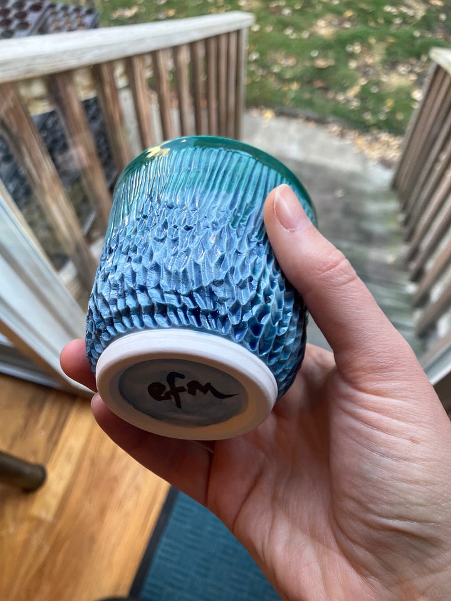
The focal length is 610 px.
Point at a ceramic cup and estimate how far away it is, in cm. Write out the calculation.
Position in the image: (193, 292)
Edge pixels: (188, 437), (201, 136)
Size in pixels = √((201 - 188)² + (437 - 136)²) = 301 px
Physical size ≈ 9.0 cm
Depth = focal length · physical size / size in pixels = 610 · 9.0 / 301 = 18.2 cm
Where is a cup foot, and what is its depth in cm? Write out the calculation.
Position in the image: (185, 384)
Edge pixels: (96, 369), (275, 398)
Size in pixels = √((275 - 96)² + (398 - 369)²) = 181 px
Physical size ≈ 5.5 cm
Depth = focal length · physical size / size in pixels = 610 · 5.5 / 181 = 18.5 cm
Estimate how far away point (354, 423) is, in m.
0.220
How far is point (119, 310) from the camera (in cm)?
17.8
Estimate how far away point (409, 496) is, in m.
0.208
